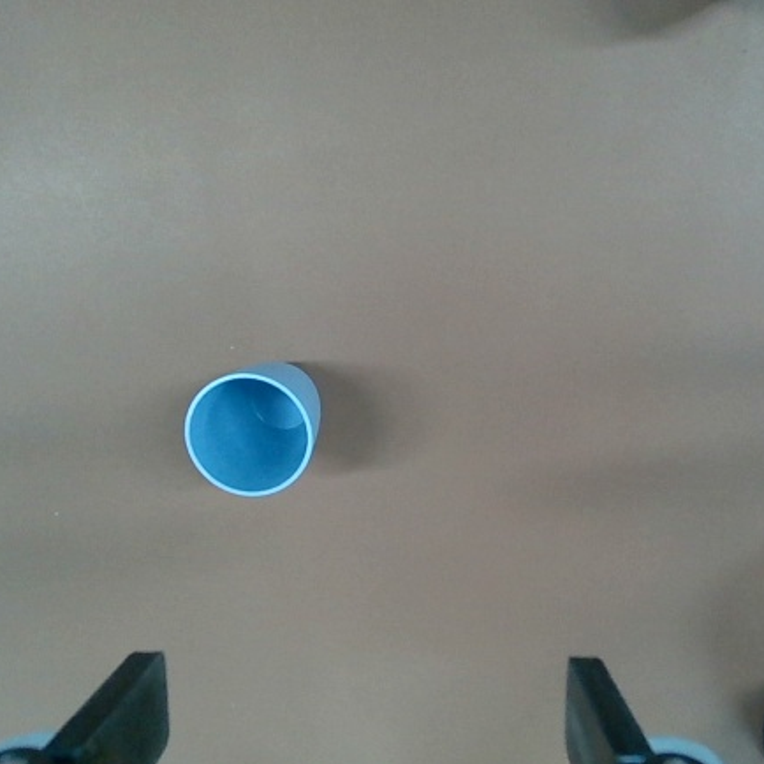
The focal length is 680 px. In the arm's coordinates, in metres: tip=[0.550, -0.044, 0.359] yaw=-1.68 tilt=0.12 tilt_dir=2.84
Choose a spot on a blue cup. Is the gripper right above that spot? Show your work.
Blue cup: pixel (256, 418)
Spot straight below the gripper: (409, 392)
Gap right in the picture ≈ -0.116 m
Gap up in the picture ≈ -0.017 m
Picture right, in the arm's axes = (cos(yaw), sin(yaw)) = (cos(-1.68), sin(-1.68)) = (-0.109, -0.994)
Picture up, in the arm's axes = (-sin(yaw), cos(yaw)) = (0.994, -0.109)
Move = gap right × picture right + gap up × picture up = -0.116 × (-0.109, -0.994) + (-0.017) × (0.994, -0.109) = (-0.004, 0.117) m
New position = tip + move = (0.550, -0.044) + (-0.004, 0.117) = (0.546, 0.073) m
Length of the move = √((-0.004)² + 0.117²) = 0.117 m
Lined up (within 0.02 m)? 0.117 ≥ 0.02, so no
